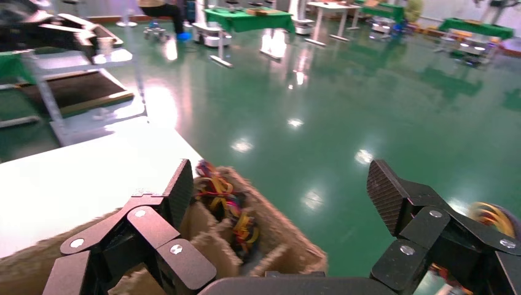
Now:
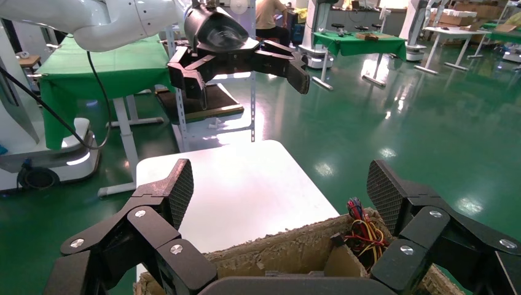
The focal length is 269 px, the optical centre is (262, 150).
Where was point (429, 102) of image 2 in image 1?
[319, 71]
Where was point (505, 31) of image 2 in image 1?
[372, 6]
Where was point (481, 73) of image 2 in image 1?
[360, 43]
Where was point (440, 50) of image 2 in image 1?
[327, 24]
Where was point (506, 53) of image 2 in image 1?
[374, 24]
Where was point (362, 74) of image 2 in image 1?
[261, 50]
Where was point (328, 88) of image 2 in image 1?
[227, 65]
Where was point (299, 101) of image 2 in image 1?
[200, 82]
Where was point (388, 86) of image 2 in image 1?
[287, 60]
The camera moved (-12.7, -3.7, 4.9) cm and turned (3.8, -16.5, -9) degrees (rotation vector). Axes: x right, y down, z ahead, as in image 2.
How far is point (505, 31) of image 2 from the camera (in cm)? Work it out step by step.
In image 1: (372, 6)
Lens distortion: small
Without the rotation = (372, 6) rotated by (-3.8, 16.5, 9) degrees = (497, 31)
Shift in x = 497 − 505 = -8 px, too small to triangulate
Estimated depth ≈ 479.9 cm
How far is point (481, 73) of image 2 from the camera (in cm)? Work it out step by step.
In image 1: (360, 43)
Lens distortion: small
Without the rotation = (360, 43) rotated by (-3.8, 16.5, 9) degrees = (475, 72)
Shift in x = 475 − 481 = -6 px, too small to triangulate
Estimated depth ≈ 449.6 cm
